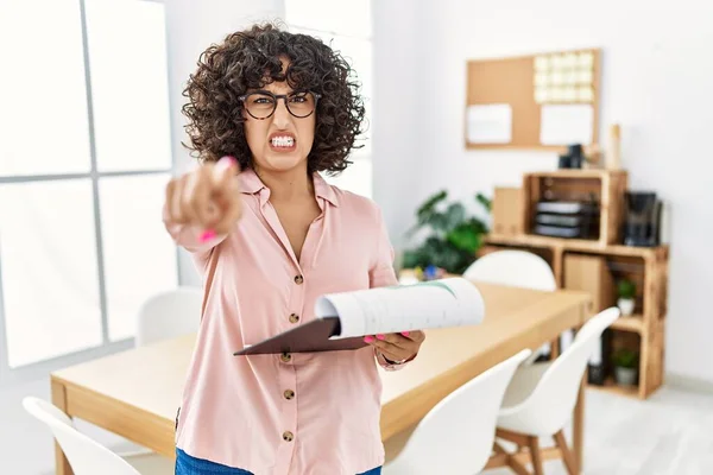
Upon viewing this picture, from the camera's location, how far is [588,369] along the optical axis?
380 centimetres

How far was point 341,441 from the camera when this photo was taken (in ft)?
3.40

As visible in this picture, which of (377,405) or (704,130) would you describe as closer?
(377,405)

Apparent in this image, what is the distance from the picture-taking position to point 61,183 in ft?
8.77

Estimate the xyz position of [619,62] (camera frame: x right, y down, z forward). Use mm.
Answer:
(1451, -967, 3752)

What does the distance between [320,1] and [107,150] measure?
168 centimetres

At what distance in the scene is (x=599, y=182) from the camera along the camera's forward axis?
3.84m

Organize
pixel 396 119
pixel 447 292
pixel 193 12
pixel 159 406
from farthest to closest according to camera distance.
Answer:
pixel 396 119, pixel 193 12, pixel 159 406, pixel 447 292

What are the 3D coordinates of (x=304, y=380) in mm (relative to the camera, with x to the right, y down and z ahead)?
(-78, 217, 1030)

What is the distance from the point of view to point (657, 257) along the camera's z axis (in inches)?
140

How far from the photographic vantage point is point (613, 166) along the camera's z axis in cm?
367

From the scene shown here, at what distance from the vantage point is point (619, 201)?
372cm

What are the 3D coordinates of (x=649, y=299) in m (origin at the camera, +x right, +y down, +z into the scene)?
(1.52, 0.32, 3.53)

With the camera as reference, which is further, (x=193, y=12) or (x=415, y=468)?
(x=193, y=12)

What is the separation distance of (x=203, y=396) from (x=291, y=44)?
552mm

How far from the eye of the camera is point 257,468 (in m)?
1.00

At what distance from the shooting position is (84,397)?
1764 mm

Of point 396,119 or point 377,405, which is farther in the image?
point 396,119

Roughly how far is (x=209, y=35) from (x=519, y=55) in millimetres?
1894

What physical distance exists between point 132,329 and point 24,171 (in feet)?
2.76

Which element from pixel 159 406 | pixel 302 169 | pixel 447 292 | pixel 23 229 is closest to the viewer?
pixel 447 292

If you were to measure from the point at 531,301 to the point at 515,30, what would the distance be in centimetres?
209

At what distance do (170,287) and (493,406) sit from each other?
1.88 meters
